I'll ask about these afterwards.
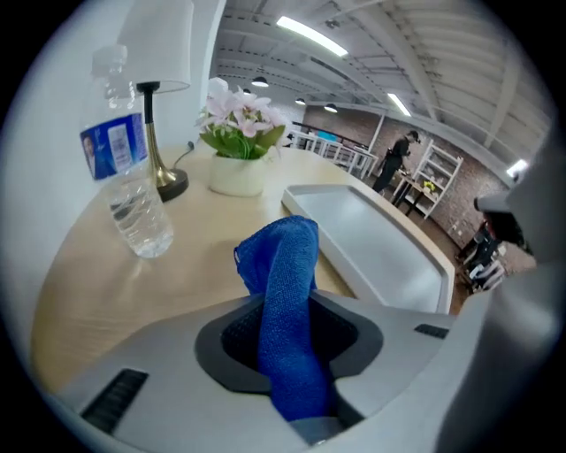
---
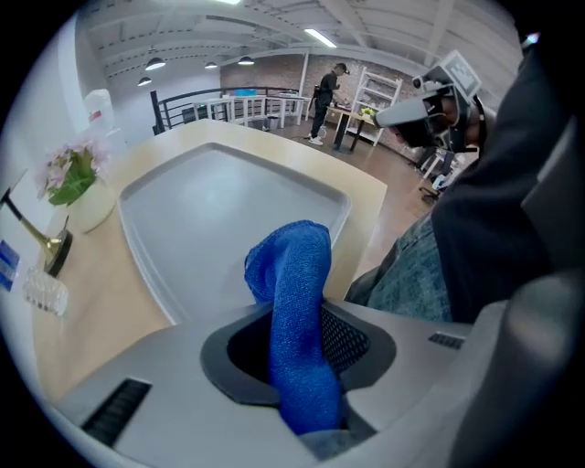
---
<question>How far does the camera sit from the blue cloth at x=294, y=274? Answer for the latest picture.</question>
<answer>98 mm</answer>
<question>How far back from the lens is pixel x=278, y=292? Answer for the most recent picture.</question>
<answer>93 mm</answer>
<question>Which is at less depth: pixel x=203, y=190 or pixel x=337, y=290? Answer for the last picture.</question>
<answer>Pixel x=337, y=290</answer>
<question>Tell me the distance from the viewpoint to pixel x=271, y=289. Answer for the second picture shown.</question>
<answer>109 mm</answer>
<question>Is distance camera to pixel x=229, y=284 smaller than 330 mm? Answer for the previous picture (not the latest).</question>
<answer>Yes</answer>
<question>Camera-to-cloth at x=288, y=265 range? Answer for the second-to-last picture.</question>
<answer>97 mm</answer>
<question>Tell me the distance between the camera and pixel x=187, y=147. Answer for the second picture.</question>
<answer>330 mm</answer>
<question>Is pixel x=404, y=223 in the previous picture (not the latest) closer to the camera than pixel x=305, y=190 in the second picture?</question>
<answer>No</answer>
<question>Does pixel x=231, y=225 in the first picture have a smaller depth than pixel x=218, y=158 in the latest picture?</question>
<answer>Yes</answer>
